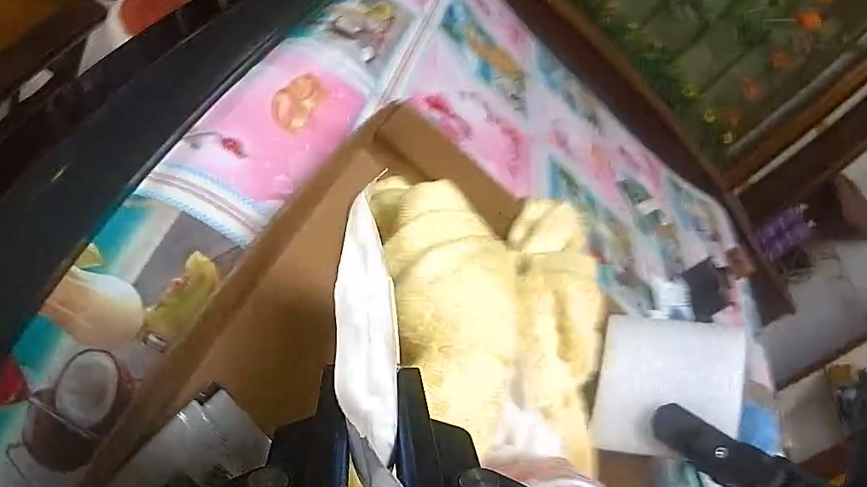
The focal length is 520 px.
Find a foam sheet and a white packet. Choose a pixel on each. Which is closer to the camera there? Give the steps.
Foam sheet: pixel (667, 384), depth ≈ 20.4 cm
White packet: pixel (366, 334), depth ≈ 10.7 cm
Depths: 10.7 < 20.4
Closer to the camera: white packet
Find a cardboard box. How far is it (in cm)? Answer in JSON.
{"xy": [283, 301], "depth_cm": 19.2}
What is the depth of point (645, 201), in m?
0.544
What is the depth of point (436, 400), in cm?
15.3
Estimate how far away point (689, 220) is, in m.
0.667
